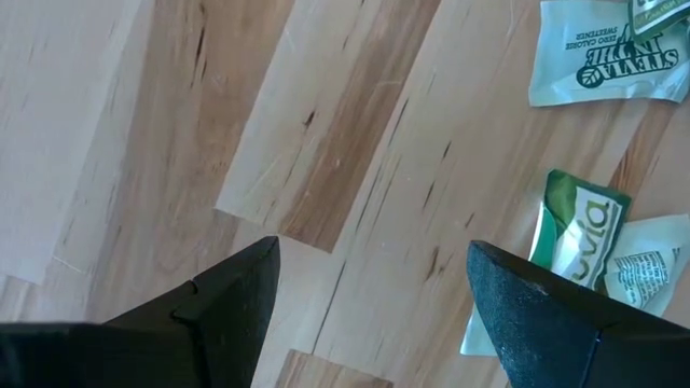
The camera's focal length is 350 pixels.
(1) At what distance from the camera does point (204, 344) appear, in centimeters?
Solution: 6.2 cm
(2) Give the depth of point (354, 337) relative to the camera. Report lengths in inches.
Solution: 5.2 in
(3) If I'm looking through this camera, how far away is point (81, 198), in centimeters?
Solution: 11.6 cm
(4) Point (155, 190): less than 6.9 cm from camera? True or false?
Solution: False
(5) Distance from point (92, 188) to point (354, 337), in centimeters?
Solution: 10.6 cm
